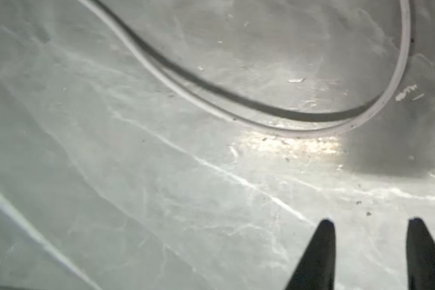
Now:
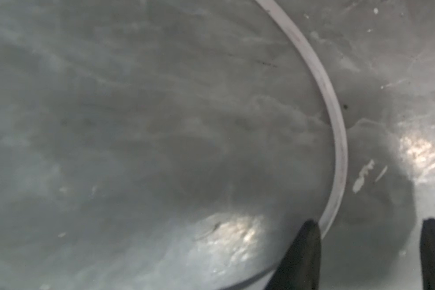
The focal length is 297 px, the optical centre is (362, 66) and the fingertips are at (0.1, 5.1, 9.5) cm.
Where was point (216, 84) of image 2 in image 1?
out of view
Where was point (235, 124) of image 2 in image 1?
[339, 20]
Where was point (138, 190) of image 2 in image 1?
[269, 35]
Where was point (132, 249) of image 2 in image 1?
[253, 69]
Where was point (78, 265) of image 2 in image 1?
[222, 64]
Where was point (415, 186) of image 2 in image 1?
out of view
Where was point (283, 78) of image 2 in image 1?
[380, 4]
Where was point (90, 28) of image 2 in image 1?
out of view
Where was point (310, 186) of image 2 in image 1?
[369, 82]
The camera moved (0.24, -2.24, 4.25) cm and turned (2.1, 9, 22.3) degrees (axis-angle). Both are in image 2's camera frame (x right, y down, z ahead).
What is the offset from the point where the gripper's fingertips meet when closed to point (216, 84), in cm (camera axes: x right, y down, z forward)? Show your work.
Match in image 1: out of view, so can't triangulate
Depth ≈ 9.3 cm
Right of the camera = (x − centre x) × depth ÷ focal length = (216 − 362) × 9.3 ÷ 297 = -4.6 cm
Down from the camera = (y − centre y) × depth ÷ focal length = (84 − 66) × 9.3 ÷ 297 = 0.6 cm
Offset = (right, down, depth) − fingertips = (-4.6, 0.6, 9.3) − (0.1, 5.1, 9.5) = (-4.7, -4.5, -0.2) cm
Would the fingertips close on that exact spot? no
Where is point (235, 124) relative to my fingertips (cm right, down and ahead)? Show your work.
Match in image 1: (339, 20)
Lens distortion: small, but non-square pixels can throw off triangulation
Depth ≈ 9.4 cm
Right of the camera ≈ -4.1 cm
Down from the camera ≈ 1.7 cm
Offset = (right, down, depth) − fingertips = (-4.1, 1.7, 9.4) − (0.1, 5.1, 9.5) = (-4.2, -3.4, -0.1) cm
Would the fingertips close on that exact spot? no
